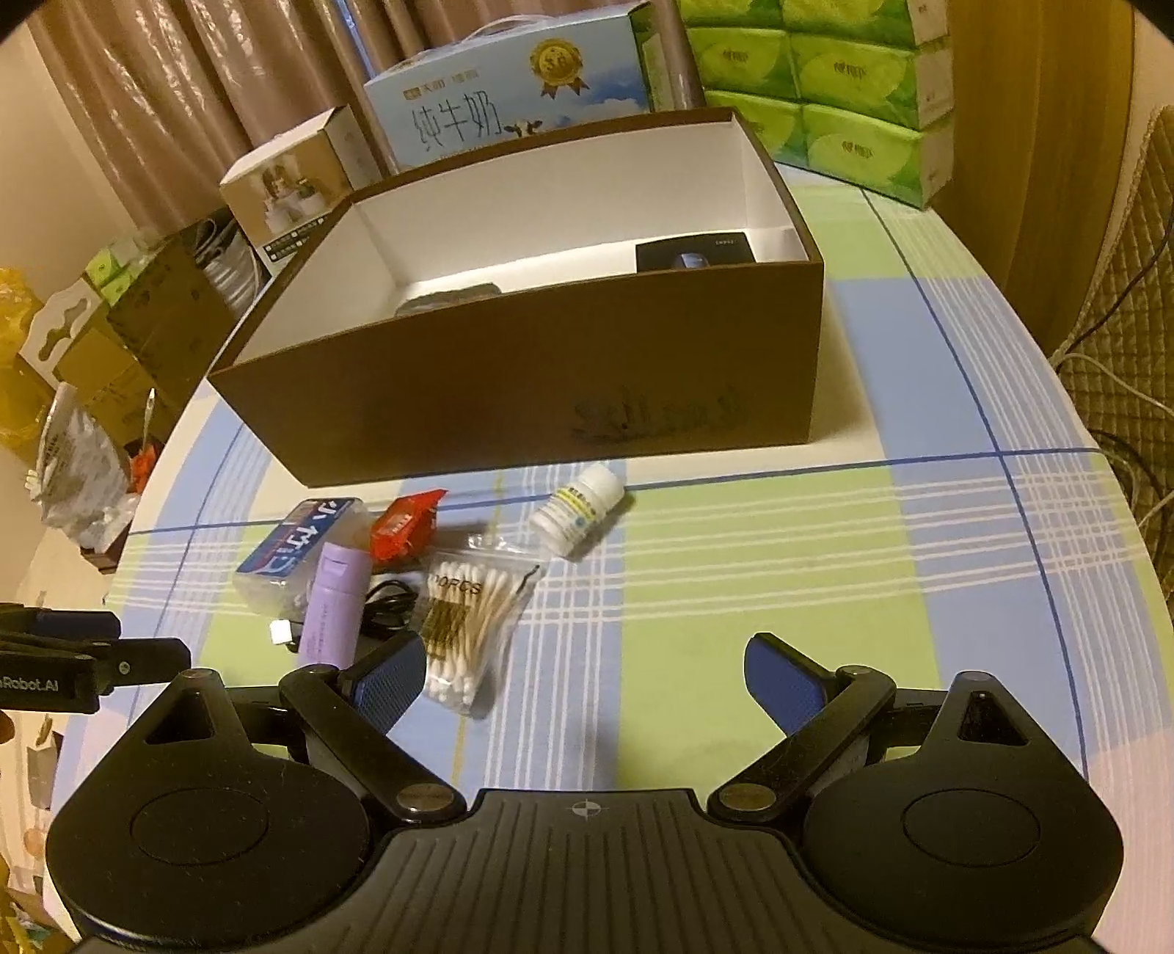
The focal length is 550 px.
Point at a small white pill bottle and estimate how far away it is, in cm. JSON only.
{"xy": [577, 508], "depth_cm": 27.6}
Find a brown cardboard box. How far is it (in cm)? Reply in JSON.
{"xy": [593, 359], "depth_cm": 25.1}
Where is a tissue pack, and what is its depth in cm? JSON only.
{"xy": [902, 164], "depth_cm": 36.4}
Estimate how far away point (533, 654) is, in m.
0.26
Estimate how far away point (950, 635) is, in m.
0.21
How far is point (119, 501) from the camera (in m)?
0.84
